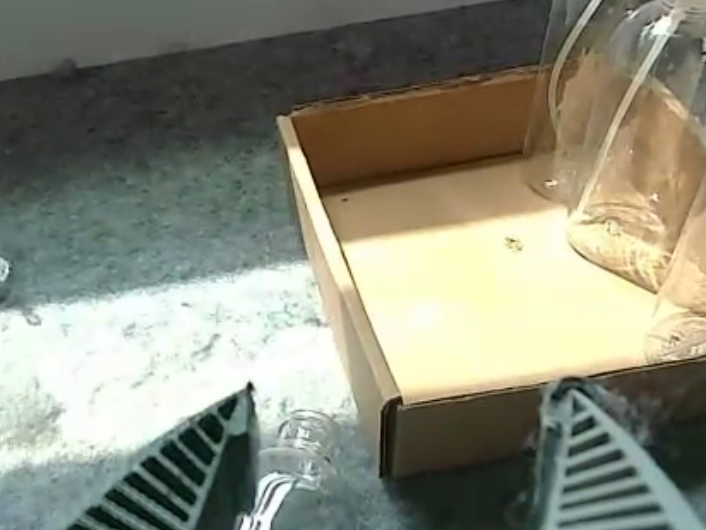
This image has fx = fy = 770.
### camera to the bottles at pixel (653, 144) distance pls
Roughly is fine.
30 cm

### Quick sanity check: the cardboard box at pixel (465, 410) more than 10 cm out from the camera? Write 1 for yes and 0 for no.
1

### Which is further into the scene, the spot at (112, 366) or the spot at (451, 119)?
the spot at (451, 119)

### What is the distance between the camera and the spot at (281, 259)? Roughly is fine.
32 cm

### What depth does the camera see the spot at (693, 501) at? Roughly is fine.
24 cm

